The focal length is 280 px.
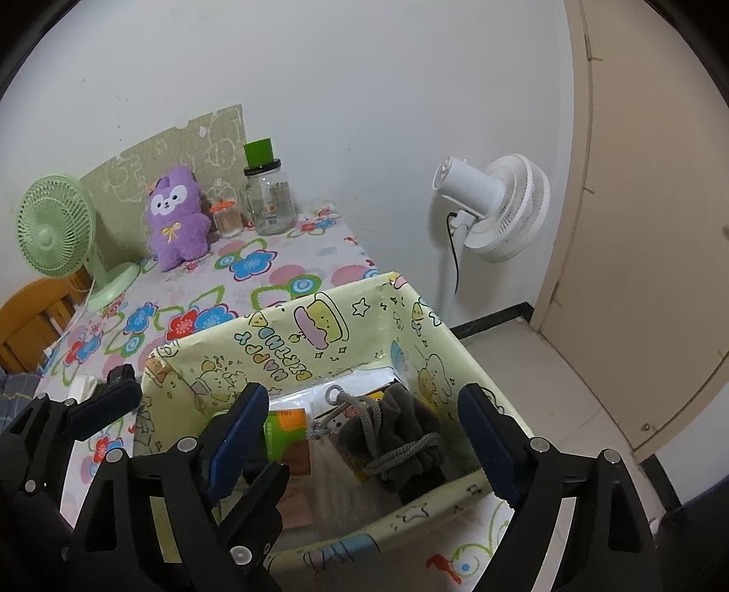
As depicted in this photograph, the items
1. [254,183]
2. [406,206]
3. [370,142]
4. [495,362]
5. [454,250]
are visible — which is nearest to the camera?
[254,183]

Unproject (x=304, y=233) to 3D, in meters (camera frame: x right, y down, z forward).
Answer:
(-0.108, -0.146, 0.500)

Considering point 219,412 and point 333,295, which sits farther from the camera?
point 219,412

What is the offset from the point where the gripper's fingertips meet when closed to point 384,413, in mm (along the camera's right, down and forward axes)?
(11, 17, 13)

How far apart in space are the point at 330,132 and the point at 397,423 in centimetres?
62.3

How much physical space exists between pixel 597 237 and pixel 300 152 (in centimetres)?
99.0

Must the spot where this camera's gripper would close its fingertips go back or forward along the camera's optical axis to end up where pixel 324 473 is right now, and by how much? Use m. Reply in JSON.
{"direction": "forward", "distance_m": 0.031}

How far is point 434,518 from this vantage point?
8.2 cm

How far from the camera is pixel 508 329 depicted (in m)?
1.23

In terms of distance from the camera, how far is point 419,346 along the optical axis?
0.18m

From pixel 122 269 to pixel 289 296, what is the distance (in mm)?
494

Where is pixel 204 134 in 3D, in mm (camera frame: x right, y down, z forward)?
(-344, -389, 450)

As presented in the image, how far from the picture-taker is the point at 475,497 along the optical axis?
86 millimetres

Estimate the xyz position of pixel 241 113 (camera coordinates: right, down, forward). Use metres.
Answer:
(-0.262, -0.428, 0.452)

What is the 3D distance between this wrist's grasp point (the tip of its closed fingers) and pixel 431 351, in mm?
55

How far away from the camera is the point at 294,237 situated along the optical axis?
0.49 m

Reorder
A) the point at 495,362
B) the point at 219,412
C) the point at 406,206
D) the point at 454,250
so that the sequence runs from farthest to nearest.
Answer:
the point at 495,362, the point at 406,206, the point at 454,250, the point at 219,412

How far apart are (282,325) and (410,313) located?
0.09 meters

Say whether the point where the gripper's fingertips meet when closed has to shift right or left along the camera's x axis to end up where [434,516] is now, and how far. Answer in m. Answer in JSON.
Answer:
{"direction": "right", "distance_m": 0.026}

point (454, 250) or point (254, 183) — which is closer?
point (254, 183)

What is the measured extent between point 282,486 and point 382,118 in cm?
70.1

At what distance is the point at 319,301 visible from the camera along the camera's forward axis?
7.24 inches

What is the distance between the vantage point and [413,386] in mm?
202

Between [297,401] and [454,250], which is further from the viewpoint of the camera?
[454,250]

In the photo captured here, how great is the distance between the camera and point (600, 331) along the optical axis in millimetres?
800

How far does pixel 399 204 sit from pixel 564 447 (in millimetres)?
1039

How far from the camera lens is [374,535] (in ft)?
0.26
